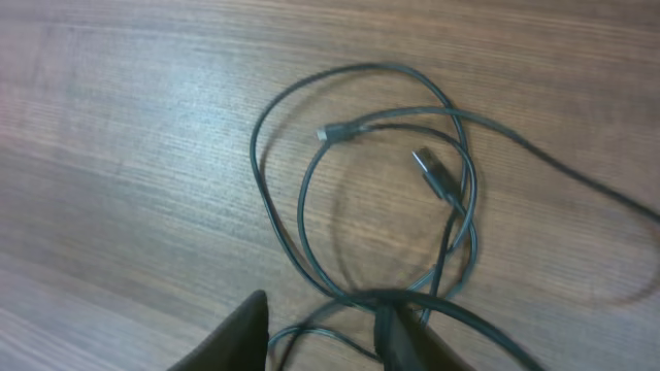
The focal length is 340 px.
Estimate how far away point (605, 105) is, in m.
0.17
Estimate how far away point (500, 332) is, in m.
0.18
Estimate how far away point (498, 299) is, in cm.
17.8
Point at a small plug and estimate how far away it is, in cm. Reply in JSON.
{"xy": [438, 178], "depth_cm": 18.9}
